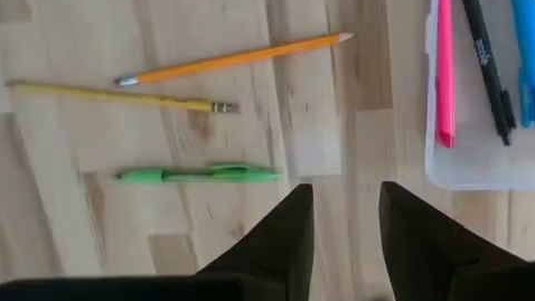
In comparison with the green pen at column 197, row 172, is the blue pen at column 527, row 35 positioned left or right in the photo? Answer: right
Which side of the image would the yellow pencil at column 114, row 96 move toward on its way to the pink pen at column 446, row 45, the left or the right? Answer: right
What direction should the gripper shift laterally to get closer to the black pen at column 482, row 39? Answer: right
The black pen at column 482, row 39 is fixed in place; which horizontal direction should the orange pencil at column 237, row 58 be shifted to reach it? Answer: right
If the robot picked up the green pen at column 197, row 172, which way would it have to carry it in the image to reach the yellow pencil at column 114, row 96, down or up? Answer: up
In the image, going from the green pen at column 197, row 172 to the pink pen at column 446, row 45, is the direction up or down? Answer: up
